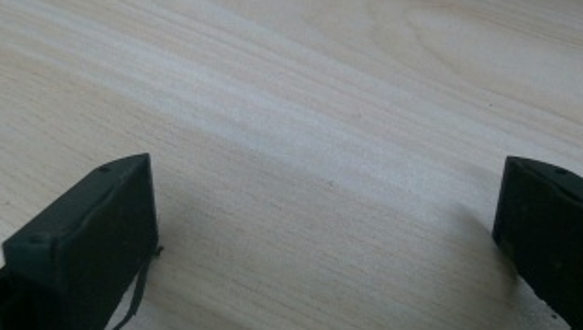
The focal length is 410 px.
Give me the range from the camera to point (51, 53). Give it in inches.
Roughly 5.0 in.
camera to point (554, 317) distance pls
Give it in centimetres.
Roughly 9.4 cm.
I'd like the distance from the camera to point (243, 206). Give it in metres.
Roughly 0.106 m.
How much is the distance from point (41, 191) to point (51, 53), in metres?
Roughly 0.049 m.
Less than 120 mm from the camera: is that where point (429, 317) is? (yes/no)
Yes.
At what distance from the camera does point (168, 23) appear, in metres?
Roughly 0.133 m.
